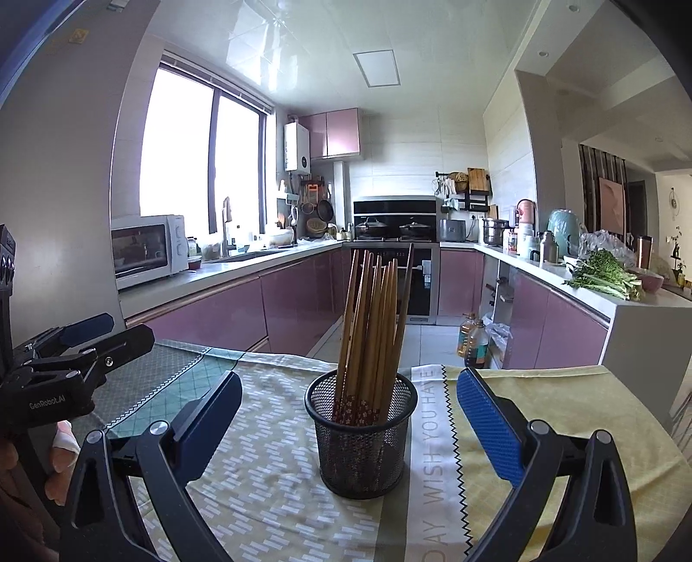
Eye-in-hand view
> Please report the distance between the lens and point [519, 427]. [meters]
The range from the camera to point [519, 427] is 0.065 meters.
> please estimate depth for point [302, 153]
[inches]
In camera coordinates, point [302, 153] has a depth of 95.2 inches.
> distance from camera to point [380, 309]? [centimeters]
The distance between the lens and point [380, 309] is 24.7 centimeters.
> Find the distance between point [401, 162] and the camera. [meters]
Point [401, 162] is at a depth of 2.633 meters.
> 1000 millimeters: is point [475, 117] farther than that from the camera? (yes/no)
Yes
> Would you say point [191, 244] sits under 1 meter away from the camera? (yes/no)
No
